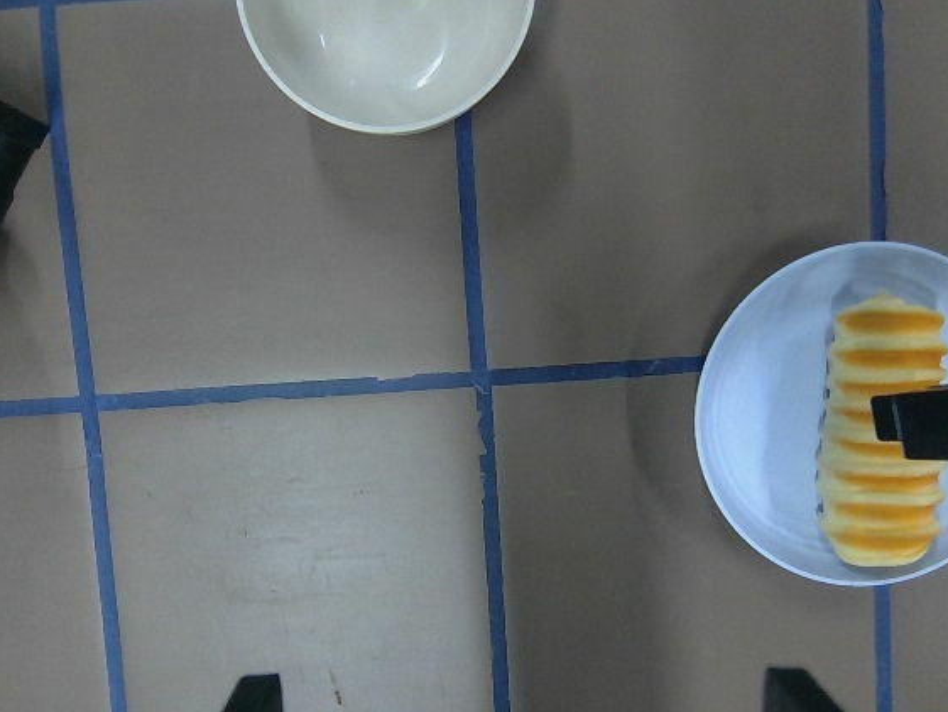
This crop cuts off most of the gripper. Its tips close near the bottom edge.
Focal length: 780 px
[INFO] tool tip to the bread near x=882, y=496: 36.1 cm
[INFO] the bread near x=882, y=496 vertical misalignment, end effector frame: down by 2.5 cm
